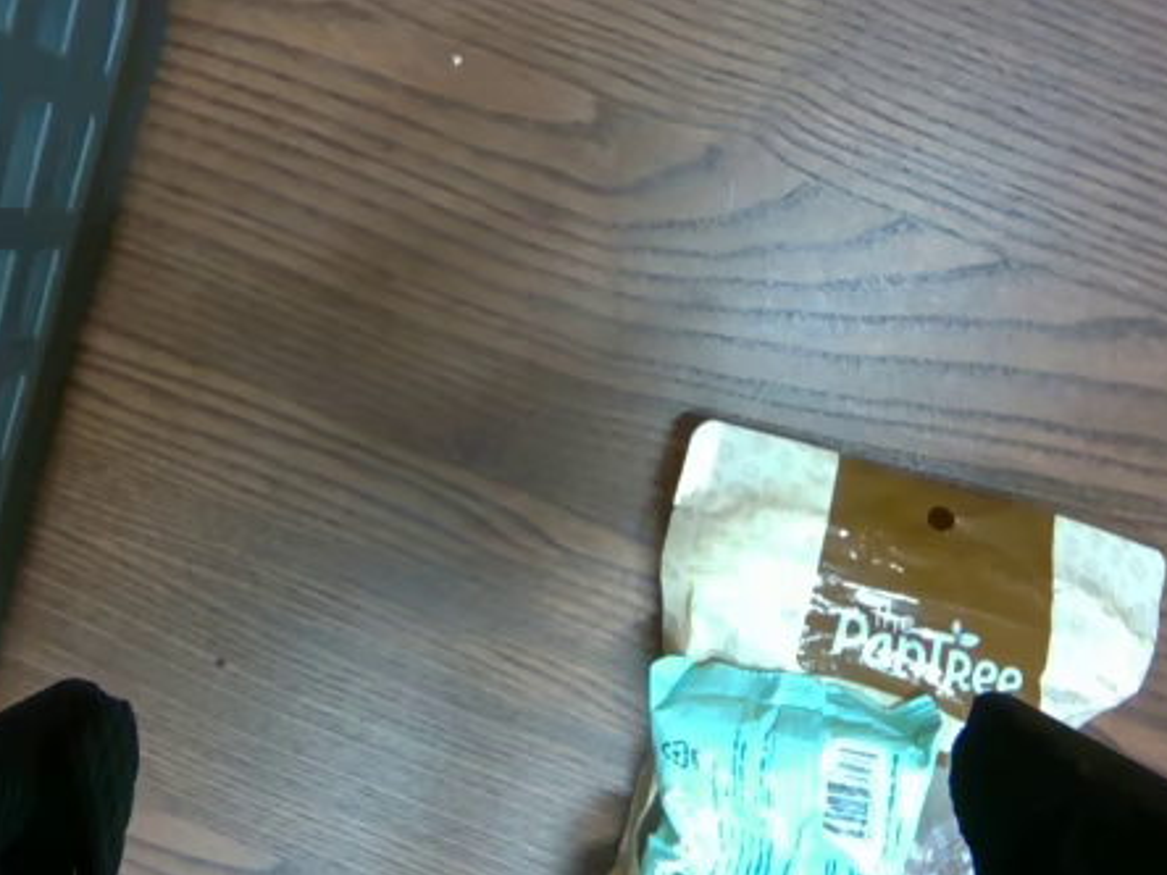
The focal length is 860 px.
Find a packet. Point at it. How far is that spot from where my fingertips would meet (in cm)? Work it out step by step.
Where the fingertips would meet: at (523, 733), depth ≈ 9.5 cm
Packet: at (858, 574), depth ≈ 24.3 cm
Ahead = object depth - fingertip depth = 24.3 - 9.5 = 14.8 cm
Right of the fingertips ≈ 9.4 cm
Down from the fingertips ≈ 0.7 cm
Distance = √(ahead² + right² + down²) = √(14.8² + 9.4² + 0.7²) = 17.5 cm
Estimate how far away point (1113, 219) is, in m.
0.252
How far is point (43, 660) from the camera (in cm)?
29.9
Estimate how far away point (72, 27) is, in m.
0.210
